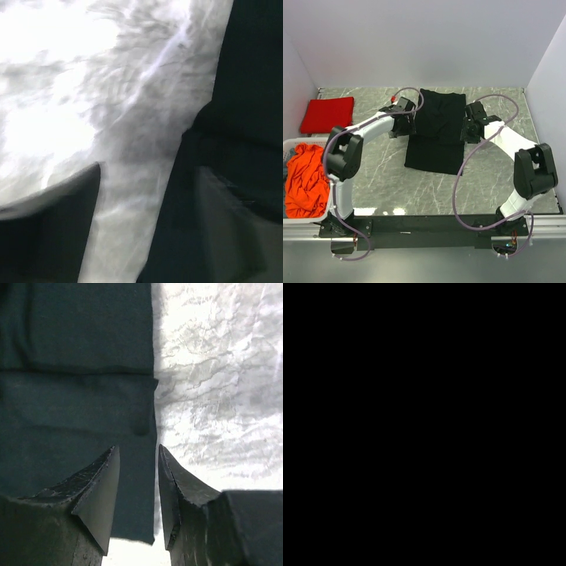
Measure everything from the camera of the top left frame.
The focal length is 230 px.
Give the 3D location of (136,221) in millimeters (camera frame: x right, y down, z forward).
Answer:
(-5, 71, 205)

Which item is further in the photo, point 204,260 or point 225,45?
point 204,260

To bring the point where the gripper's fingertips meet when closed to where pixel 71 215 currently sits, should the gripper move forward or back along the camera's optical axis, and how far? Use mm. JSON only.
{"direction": "back", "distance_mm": 50}

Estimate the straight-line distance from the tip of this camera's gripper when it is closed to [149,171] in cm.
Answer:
3.9

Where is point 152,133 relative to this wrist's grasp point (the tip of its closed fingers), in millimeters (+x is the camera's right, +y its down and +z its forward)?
(3, -25, 27)

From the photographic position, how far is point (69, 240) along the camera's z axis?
3.85 inches

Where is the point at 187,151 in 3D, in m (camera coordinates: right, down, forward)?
(0.036, 0.008, 0.177)

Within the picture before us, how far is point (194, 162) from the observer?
17.7 centimetres

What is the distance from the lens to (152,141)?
178mm

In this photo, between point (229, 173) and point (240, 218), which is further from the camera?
point (229, 173)

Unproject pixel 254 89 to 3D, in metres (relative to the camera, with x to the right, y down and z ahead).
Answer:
(0.080, -0.037, 0.157)

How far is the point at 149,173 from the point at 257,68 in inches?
4.36

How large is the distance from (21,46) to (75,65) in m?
0.034

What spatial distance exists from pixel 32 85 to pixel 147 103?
7.9 cm

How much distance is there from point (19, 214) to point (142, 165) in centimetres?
12.0

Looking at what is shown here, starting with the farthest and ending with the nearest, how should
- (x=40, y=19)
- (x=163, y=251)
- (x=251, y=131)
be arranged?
1. (x=163, y=251)
2. (x=251, y=131)
3. (x=40, y=19)

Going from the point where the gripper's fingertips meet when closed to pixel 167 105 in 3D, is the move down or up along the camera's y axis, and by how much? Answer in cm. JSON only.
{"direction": "up", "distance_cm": 4.5}

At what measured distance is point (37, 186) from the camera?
19.0cm

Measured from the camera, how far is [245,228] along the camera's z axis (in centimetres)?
6.5

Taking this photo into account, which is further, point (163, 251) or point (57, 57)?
point (163, 251)

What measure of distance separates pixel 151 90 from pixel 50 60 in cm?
6.9

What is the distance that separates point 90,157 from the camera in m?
0.182

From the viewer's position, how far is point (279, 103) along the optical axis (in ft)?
0.525

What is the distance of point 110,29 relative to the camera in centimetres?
15.0

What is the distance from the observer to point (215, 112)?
16.6 cm

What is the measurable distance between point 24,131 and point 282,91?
18.8 centimetres

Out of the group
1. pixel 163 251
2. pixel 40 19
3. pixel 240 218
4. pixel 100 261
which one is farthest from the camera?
pixel 100 261
